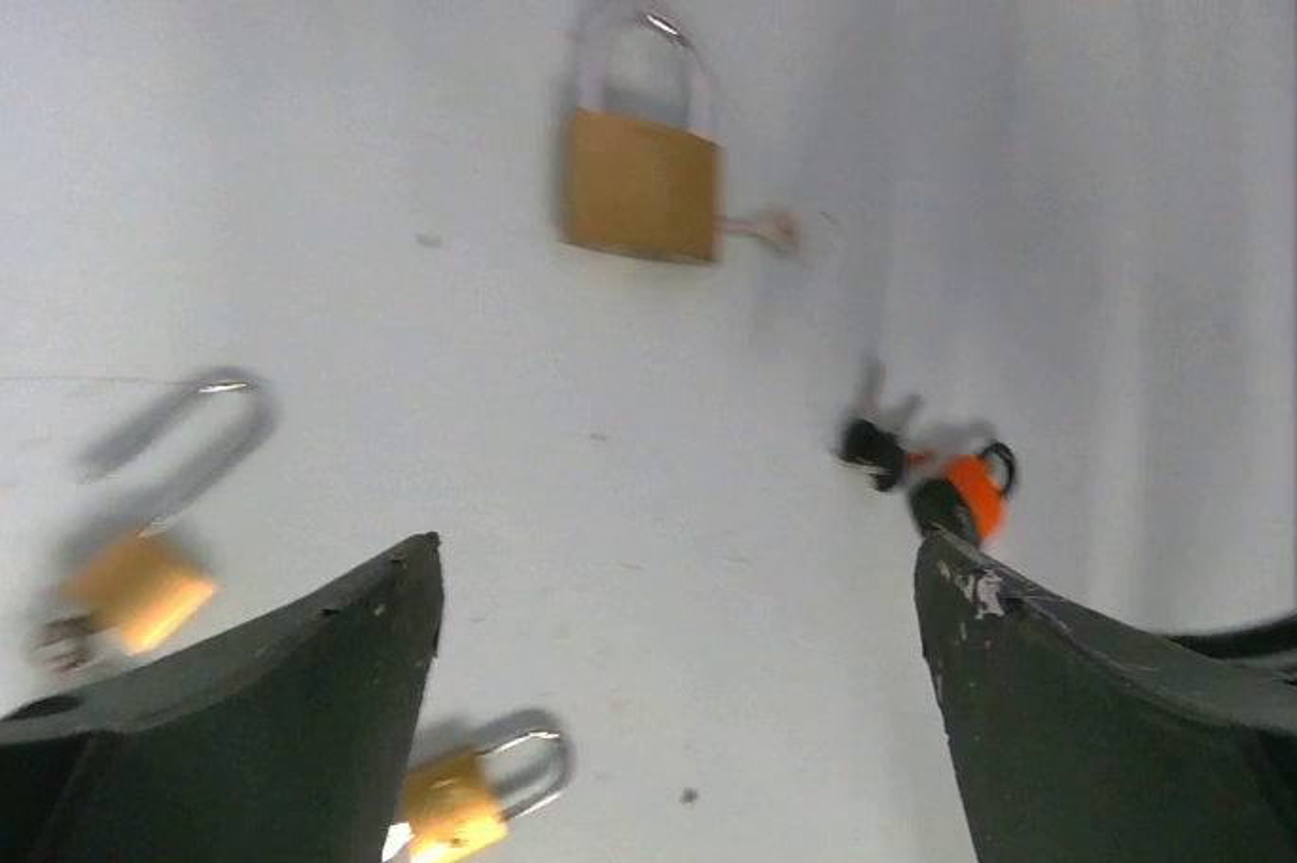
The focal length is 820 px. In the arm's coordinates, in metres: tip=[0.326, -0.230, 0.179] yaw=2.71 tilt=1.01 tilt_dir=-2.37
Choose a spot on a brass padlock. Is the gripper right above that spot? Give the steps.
Brass padlock: at (455, 818)
Spot straight below the gripper: (454, 525)
Error right in the image ≈ -0.002 m
Error up in the image ≈ -0.102 m
Image right, in the arm's axes = (cos(yaw), sin(yaw)) = (cos(2.71), sin(2.71)) = (-0.908, 0.418)
Image up, in the arm's axes = (-sin(yaw), cos(yaw)) = (-0.418, -0.908)
Move = error right * image right + error up * image up = -0.002 * (-0.908, 0.418) + (-0.102) * (-0.418, -0.908) = (0.044, 0.092) m
Goal = tip + move = (0.326, -0.230) + (0.044, 0.092) = (0.370, -0.138) m
Distance to move = sqrt(0.044^2 + 0.092^2) = 0.102 m
Lined up (within 0.02 m)? 0.102 >= 0.02, so no
